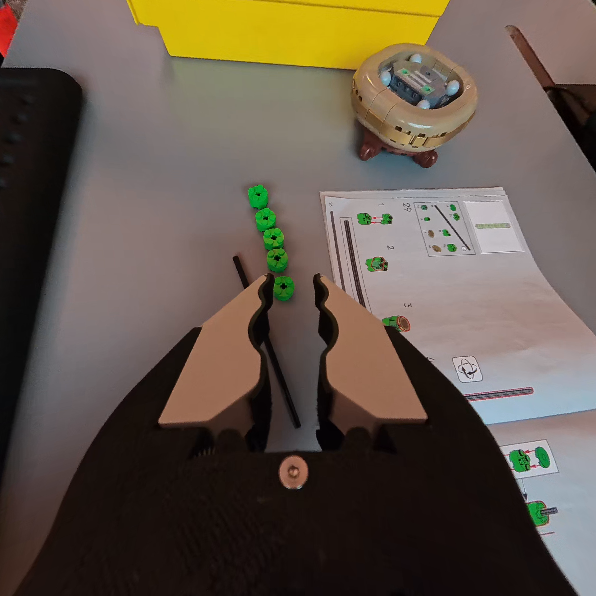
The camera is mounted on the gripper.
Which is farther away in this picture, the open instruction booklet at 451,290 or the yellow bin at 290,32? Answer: the yellow bin
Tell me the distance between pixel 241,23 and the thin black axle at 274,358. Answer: 0.311 m
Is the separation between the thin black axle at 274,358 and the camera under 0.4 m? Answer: yes
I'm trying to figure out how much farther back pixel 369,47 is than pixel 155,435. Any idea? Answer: 0.199 m
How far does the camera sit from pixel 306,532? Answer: 0.043 m
